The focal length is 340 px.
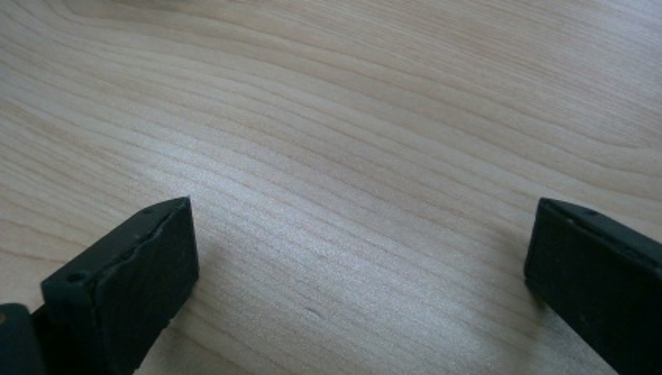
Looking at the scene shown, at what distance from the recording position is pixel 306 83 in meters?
0.127

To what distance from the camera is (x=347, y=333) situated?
0.287 ft

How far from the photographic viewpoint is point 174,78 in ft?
0.420

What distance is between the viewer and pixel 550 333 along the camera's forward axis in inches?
3.42

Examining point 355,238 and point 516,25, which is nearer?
point 355,238

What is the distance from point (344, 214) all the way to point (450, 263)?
0.033 metres

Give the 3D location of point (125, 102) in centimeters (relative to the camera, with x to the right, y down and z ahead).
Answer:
(-7.5, -3.1, 12.3)

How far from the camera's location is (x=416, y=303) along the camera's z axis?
0.297 feet

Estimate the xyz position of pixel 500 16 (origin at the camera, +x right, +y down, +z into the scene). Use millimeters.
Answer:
(73, -73, 144)

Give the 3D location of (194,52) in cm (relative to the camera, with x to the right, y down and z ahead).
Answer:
(-5.4, -5.4, 13.5)

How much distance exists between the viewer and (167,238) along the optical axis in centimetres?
7.0

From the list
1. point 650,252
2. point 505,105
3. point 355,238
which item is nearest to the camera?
point 650,252

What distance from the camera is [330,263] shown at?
96mm

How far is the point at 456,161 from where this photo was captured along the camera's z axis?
0.111 m

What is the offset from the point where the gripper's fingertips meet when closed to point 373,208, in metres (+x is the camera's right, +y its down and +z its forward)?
(0.004, 0.000, -0.009)

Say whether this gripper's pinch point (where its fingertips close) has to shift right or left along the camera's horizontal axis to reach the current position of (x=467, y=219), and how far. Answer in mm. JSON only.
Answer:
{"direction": "right", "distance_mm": 32}

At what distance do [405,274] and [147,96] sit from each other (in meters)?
0.110

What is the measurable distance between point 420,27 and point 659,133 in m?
0.093

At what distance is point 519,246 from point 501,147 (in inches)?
1.34

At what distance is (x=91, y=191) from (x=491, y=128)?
0.436ft

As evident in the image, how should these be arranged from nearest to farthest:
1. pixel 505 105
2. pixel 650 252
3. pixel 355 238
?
pixel 650 252, pixel 355 238, pixel 505 105

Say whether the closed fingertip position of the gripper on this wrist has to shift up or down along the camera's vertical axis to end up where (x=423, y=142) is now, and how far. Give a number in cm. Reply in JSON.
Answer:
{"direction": "up", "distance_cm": 2.1}

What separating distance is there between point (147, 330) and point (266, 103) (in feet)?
0.271

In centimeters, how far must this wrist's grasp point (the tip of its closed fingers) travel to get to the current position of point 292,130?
3.4

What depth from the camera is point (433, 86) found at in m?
0.126

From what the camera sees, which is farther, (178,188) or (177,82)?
(177,82)

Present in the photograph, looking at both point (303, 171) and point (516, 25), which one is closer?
point (303, 171)
